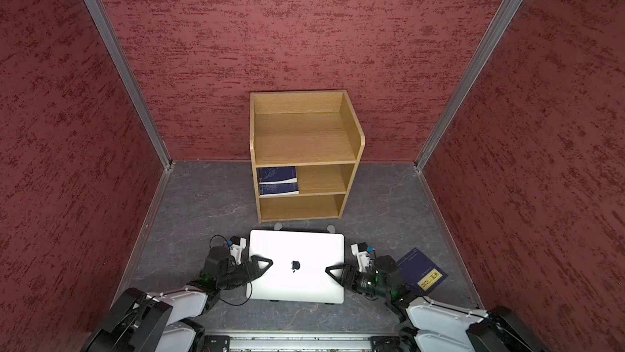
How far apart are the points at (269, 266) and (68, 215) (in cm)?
56.4
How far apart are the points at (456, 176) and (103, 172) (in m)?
1.254
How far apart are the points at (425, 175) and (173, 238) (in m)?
1.138
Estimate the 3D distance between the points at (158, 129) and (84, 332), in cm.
74.8
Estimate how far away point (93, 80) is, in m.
0.790
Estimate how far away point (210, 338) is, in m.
0.772
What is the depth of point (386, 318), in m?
0.817
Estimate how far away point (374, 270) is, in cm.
70.2
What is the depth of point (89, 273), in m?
0.777
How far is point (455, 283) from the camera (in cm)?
89.6
